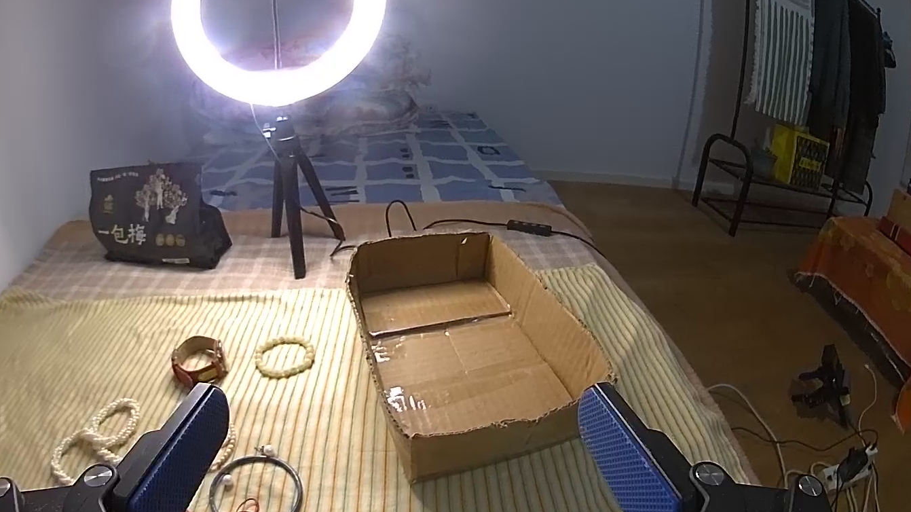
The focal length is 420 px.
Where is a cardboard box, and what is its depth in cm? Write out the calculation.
Location: (481, 366)
Endpoints: (372, 369), (569, 311)
Apparent span = √((569 - 372)² + (369 - 311)²) = 205 px
Real span ≈ 18.4 cm
Distance from the camera = focal length × real span / apparent span = 420 × 18.4 / 205 = 37.7 cm
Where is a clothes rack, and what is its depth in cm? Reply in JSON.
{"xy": [738, 210], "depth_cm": 131.1}
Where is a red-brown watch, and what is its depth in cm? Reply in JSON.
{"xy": [199, 345], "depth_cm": 39.0}
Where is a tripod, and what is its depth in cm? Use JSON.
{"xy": [282, 136], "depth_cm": 49.8}
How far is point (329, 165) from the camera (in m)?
0.980
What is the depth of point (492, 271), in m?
0.478
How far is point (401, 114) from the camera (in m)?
1.224
